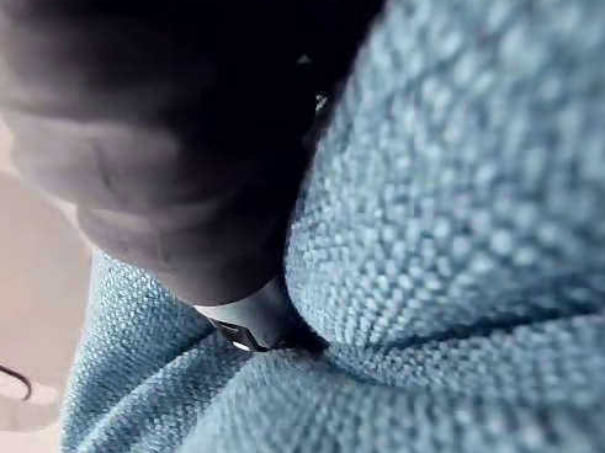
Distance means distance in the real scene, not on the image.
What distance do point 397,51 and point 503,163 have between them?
1.8cm

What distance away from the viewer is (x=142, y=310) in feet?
0.28

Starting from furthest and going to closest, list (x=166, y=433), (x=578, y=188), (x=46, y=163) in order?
(x=166, y=433) → (x=46, y=163) → (x=578, y=188)

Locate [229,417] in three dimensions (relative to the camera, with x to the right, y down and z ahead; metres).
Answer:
(-0.013, 0.035, 0.066)

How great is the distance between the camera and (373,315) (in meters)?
0.06

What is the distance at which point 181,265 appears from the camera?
69mm

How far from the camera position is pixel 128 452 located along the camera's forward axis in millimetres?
84

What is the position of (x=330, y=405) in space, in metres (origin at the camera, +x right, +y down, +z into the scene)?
(0.005, 0.029, 0.057)

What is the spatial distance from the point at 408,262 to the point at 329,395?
26 millimetres

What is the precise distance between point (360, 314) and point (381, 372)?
0.034ft

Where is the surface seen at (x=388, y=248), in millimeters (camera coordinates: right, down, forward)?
(12, 3, 52)

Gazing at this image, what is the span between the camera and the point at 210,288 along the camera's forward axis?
0.07m

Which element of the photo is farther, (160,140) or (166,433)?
(166,433)

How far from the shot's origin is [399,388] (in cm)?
5.4

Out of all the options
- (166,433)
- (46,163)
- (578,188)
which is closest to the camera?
(578,188)

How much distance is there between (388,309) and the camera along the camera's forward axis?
0.183ft

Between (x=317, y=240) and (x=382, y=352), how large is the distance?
0.02m

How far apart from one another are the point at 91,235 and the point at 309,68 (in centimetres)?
4.9

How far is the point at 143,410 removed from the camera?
8.4 cm

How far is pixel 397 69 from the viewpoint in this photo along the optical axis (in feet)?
0.15

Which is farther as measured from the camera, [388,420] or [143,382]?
[143,382]

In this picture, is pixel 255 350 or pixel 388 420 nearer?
pixel 388 420
